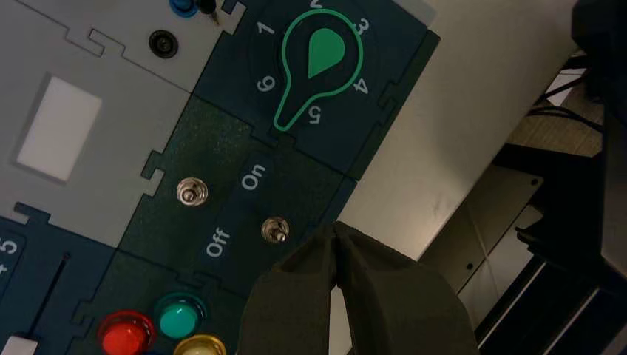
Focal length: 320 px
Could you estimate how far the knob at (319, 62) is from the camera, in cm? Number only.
15.6
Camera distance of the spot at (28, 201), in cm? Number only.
16.6
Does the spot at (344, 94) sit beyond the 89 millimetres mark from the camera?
yes
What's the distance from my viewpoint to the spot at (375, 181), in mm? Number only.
292
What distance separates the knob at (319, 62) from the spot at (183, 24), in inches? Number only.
2.8
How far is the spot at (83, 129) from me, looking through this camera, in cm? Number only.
16.4
